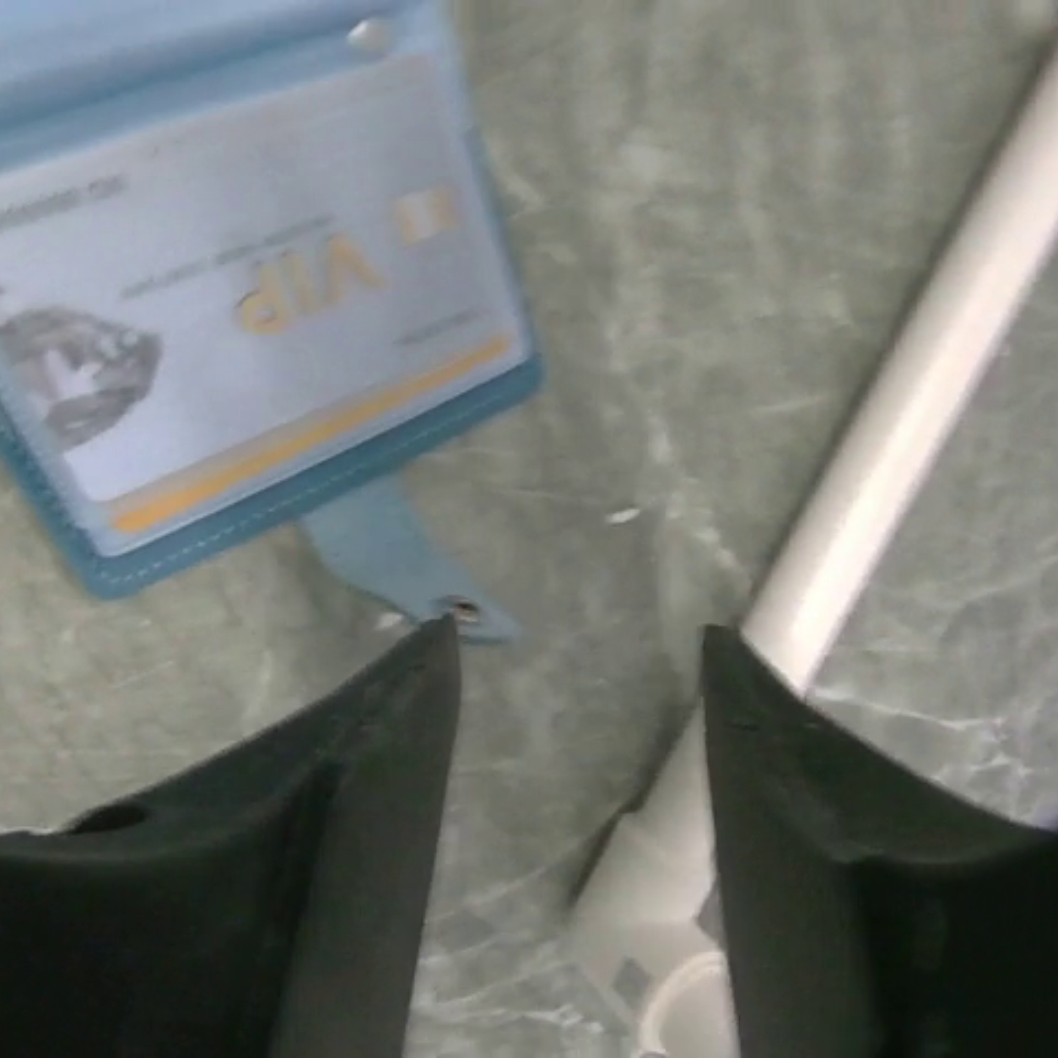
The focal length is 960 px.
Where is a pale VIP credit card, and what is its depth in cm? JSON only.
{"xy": [234, 281], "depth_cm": 16.7}
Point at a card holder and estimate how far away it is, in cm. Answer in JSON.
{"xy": [157, 188], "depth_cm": 15.5}
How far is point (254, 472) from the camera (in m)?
0.181
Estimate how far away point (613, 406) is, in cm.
23.7
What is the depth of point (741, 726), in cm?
10.2
